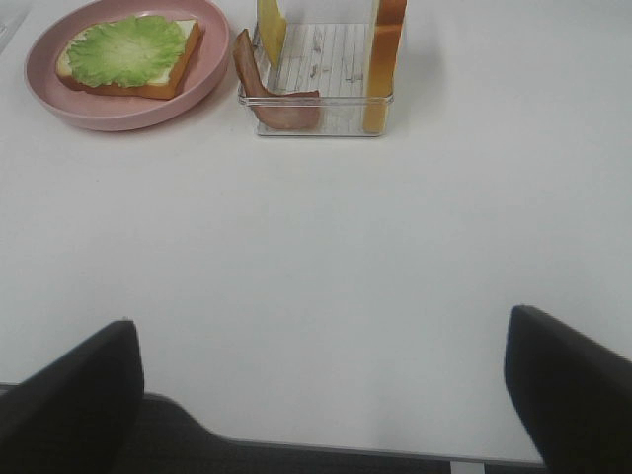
**how far till the fingertips are even with the plate @ 82,109
Reply in plain English.**
About 388 mm, forward only.

**Which direction and how far sideways to align the fingertips with the plate @ 82,109? Reply in plain English.**
Looks like 216 mm left.

